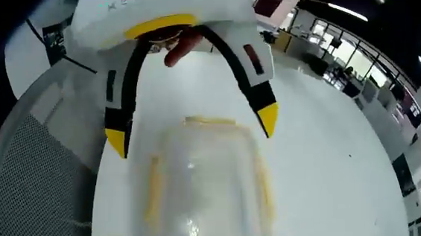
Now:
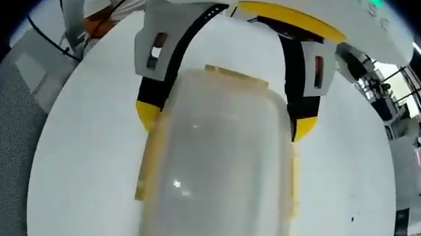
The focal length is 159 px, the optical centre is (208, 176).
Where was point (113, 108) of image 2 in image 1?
[184, 109]
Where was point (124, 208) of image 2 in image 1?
[218, 158]
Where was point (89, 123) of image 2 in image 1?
[167, 118]
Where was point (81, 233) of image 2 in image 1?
[182, 186]
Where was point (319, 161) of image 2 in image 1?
[310, 126]
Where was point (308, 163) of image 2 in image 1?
[305, 127]
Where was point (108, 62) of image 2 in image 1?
[158, 85]
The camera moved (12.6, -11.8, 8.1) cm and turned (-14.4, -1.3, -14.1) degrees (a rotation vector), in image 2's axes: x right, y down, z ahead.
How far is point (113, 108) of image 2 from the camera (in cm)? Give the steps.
Match in image 1: (184, 109)
Lens distortion: too large to triangulate
Depth ≈ 16.9 cm
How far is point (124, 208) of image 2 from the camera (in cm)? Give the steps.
Match in image 1: (218, 158)
Lens distortion: too large to triangulate
Depth ≈ 15.4 cm
